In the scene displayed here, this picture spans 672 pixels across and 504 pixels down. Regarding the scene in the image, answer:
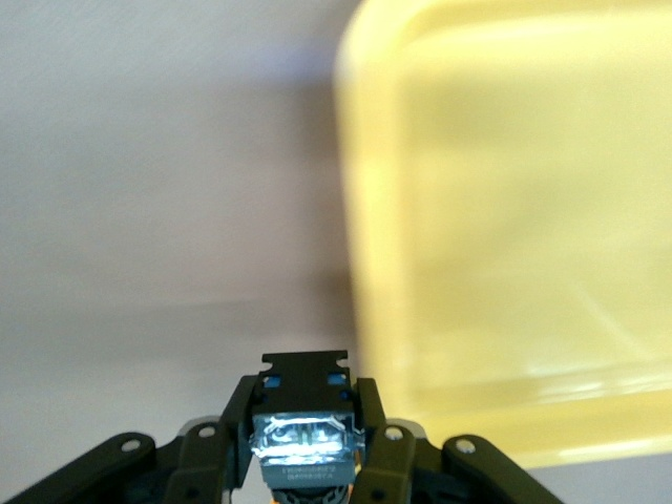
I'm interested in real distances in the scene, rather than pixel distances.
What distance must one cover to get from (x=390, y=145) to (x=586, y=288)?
5.50 inches

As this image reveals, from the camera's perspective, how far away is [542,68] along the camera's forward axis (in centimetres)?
17.4

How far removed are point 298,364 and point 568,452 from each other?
19.8 cm

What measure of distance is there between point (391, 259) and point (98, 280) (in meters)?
0.149

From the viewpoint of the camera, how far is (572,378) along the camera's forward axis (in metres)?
0.252

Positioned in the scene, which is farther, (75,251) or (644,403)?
(644,403)

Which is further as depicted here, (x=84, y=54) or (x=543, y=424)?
(x=543, y=424)

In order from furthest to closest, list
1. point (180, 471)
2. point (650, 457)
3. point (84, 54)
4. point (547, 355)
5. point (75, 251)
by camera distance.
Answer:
point (650, 457)
point (547, 355)
point (75, 251)
point (84, 54)
point (180, 471)

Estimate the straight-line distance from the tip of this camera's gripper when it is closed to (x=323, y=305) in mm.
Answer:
64

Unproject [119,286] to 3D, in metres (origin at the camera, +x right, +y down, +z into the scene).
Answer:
(-0.112, 0.017, 0.207)

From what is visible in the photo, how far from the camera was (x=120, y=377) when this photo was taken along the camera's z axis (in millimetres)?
232

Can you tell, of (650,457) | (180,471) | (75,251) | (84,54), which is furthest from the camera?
(650,457)

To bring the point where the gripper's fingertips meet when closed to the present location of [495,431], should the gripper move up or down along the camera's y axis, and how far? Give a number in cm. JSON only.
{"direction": "down", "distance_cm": 5.0}

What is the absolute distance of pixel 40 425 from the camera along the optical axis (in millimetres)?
243

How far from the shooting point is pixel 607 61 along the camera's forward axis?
0.573ft

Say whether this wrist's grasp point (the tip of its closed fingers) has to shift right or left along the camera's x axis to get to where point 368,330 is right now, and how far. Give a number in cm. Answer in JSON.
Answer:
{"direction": "right", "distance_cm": 2.7}

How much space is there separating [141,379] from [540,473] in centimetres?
28.1

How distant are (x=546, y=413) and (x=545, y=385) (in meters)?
0.018

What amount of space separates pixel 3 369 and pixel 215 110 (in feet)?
0.622

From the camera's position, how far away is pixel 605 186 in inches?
7.86

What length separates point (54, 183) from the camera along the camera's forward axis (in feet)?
0.600

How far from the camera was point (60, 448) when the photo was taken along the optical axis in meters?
0.252

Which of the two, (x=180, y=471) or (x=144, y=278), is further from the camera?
(x=144, y=278)

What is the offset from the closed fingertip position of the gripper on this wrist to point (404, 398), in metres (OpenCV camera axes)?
(0.051, 0.028, 0.081)

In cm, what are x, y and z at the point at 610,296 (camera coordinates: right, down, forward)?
(15.4, 2.4, 22.8)

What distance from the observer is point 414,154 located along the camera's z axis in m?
0.185

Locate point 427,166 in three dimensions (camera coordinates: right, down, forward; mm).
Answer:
(41, -41, 189)
